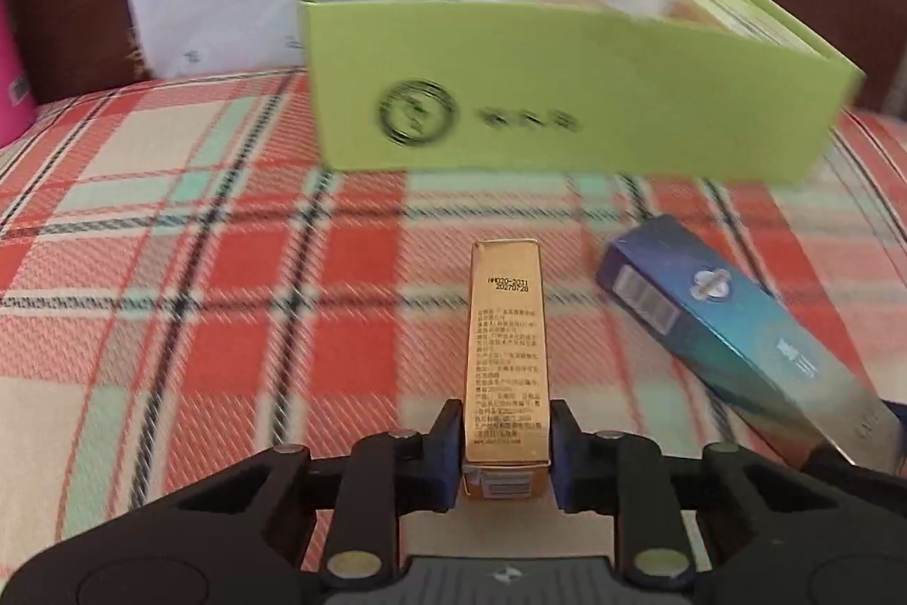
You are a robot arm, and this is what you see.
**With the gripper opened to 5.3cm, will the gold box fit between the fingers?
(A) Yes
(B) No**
(A)

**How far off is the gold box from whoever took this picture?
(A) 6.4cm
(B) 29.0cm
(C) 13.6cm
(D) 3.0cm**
(C)

